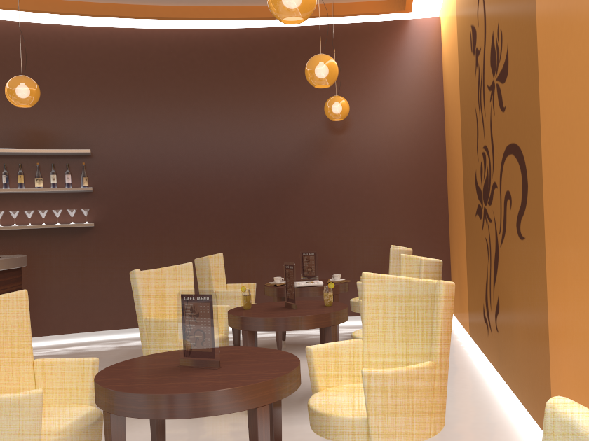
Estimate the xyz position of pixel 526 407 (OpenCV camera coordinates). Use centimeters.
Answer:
(140, 114, 369)

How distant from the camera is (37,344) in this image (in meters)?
7.50

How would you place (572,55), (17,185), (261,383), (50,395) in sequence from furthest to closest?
(17,185) → (50,395) → (572,55) → (261,383)

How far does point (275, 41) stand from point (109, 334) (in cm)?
421

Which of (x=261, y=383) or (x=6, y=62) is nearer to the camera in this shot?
(x=261, y=383)

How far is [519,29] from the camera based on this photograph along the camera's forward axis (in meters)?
3.50

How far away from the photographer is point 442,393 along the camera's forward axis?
265 cm

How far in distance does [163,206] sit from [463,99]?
3872mm

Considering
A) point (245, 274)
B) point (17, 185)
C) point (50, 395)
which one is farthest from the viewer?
point (245, 274)

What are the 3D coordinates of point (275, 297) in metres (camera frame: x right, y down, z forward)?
(-0.18, 0.76, 6.11)

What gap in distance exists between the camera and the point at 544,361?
3213 millimetres

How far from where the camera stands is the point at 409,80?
775 centimetres

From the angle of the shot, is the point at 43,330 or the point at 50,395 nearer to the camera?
the point at 50,395

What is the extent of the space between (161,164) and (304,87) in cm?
204

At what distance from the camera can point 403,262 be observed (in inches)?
191

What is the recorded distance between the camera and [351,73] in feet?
25.7

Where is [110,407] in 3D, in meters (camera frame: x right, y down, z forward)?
(-0.70, 0.71, 2.39)

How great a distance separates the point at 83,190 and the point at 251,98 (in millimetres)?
2327

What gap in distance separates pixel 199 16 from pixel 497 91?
15.0ft

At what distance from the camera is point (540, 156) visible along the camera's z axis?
313 cm

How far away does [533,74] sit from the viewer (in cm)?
322

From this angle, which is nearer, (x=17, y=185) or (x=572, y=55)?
(x=572, y=55)

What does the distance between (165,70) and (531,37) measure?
5477mm
